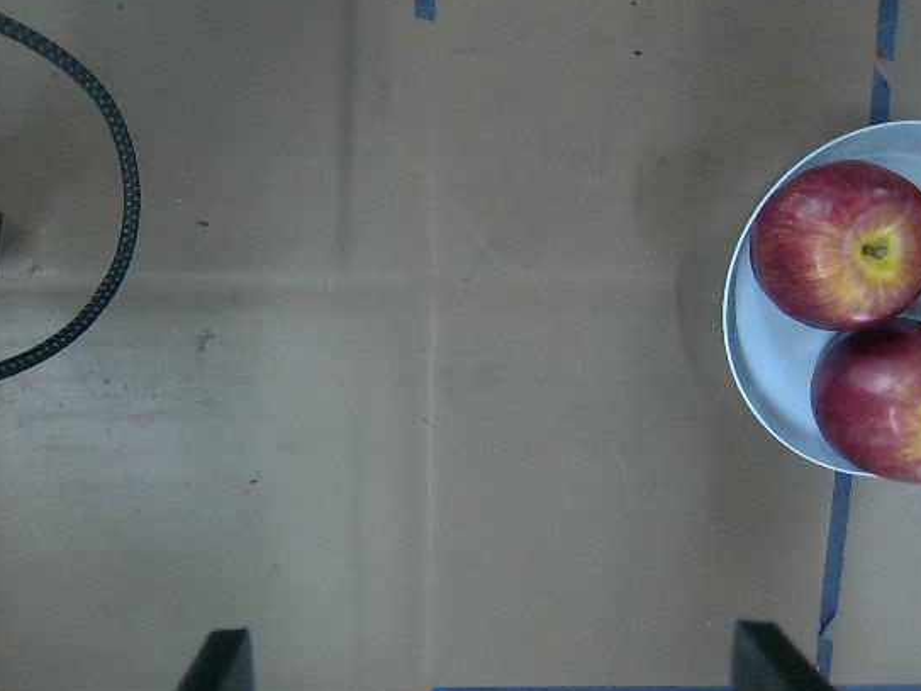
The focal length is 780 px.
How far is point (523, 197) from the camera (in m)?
0.41
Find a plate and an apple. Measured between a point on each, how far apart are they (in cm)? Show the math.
Plate: at (774, 350), depth: about 41.4 cm
Apple: at (845, 240), depth: about 34.5 cm
Difference in the image plane: about 4.8 cm
Depth difference = 41.4 - 34.5 = 6.9 cm
Straight-line distance = sqrt(difference in the image plane^2 + depth difference^2) = sqrt(4.8^2 + 6.9^2) = 8.4 cm
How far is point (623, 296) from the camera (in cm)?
41.6
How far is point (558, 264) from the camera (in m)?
0.41
